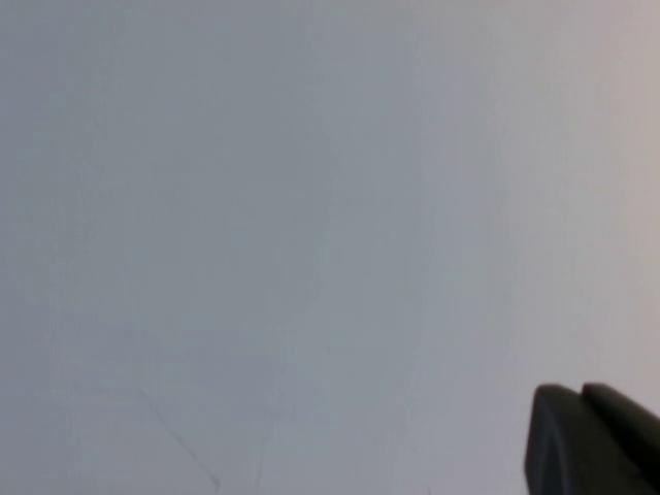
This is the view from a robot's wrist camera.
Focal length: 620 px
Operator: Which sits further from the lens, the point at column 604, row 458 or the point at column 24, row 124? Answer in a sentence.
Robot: It's the point at column 24, row 124.
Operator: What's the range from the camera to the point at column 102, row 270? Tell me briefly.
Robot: Maybe 55.9 centimeters.
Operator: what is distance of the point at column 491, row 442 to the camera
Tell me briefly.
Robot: Roughly 61.2 centimeters.
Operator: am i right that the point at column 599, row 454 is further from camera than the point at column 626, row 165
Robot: Nope.
